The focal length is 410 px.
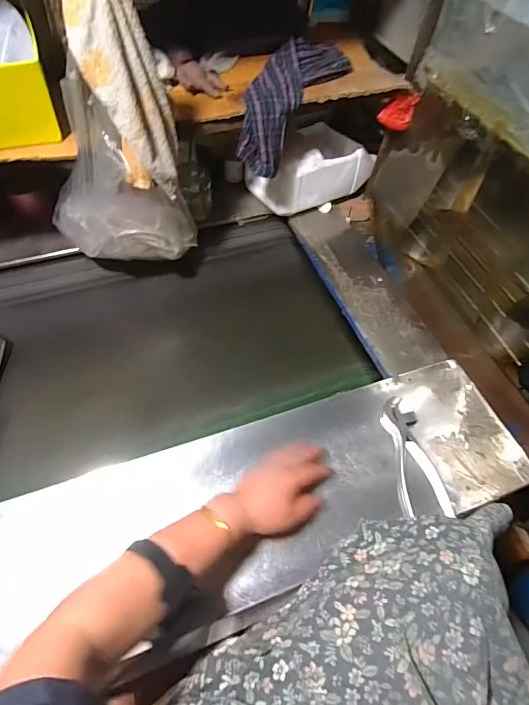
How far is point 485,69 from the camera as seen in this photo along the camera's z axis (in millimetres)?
621

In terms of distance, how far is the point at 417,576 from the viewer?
45.9cm

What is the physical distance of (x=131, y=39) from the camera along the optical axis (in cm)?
46.7

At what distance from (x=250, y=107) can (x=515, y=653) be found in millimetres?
824

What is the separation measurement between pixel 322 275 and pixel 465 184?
312 mm

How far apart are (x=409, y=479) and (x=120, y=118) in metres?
0.649

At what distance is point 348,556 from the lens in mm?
557

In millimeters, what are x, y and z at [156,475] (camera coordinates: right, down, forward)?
(-156, 176, 605)

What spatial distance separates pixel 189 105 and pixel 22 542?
29.10 inches

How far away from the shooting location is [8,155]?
596 millimetres

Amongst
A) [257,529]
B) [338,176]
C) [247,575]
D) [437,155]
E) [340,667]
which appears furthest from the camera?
[338,176]

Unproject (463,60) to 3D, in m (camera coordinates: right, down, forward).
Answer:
(0.330, -0.486, 0.647)

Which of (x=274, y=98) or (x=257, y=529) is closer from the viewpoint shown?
(x=257, y=529)

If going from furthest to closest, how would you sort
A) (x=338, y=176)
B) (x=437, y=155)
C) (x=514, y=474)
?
(x=338, y=176) → (x=437, y=155) → (x=514, y=474)

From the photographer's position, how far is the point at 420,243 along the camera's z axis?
0.945 metres

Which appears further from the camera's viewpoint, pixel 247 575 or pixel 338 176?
pixel 338 176

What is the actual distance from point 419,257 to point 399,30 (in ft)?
1.511

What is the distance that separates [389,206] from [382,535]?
752 millimetres

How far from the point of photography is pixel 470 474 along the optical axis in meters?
0.640

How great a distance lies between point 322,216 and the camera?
96.8cm

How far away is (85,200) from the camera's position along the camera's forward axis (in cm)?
68.6

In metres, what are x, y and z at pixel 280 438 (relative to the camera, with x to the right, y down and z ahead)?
(0.024, 0.132, 0.653)

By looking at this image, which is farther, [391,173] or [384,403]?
[391,173]
